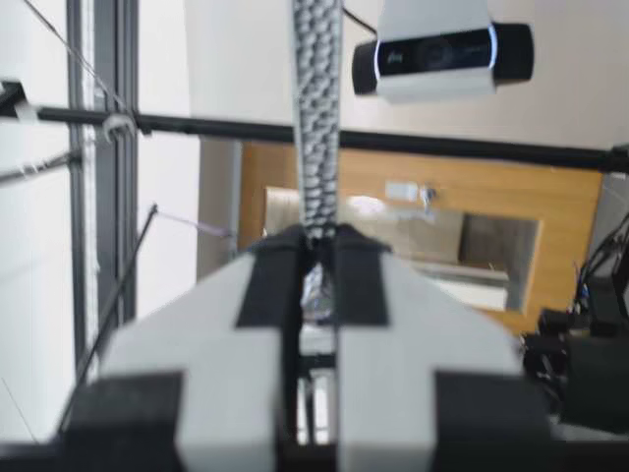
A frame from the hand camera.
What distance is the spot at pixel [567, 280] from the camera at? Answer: About 163.9 inches.
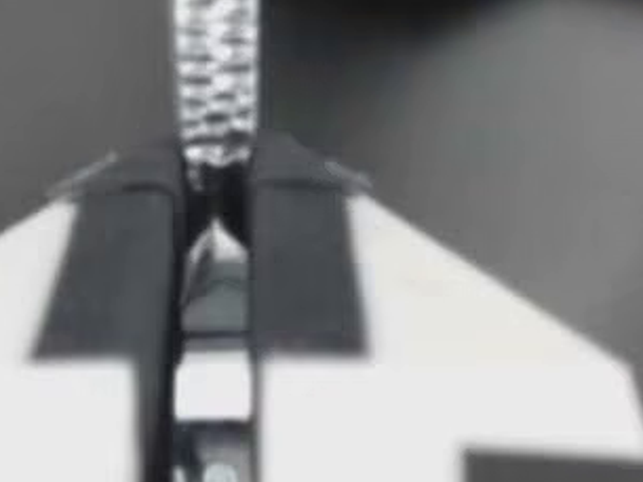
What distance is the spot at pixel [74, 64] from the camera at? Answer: About 19.4 inches.
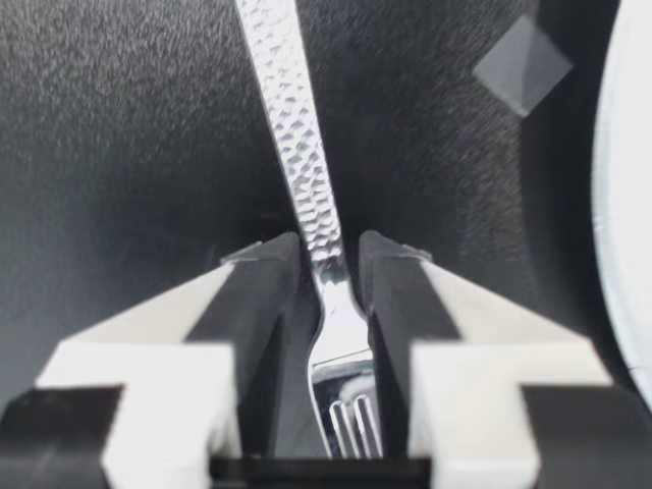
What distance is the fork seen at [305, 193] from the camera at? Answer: About 6.1 inches.
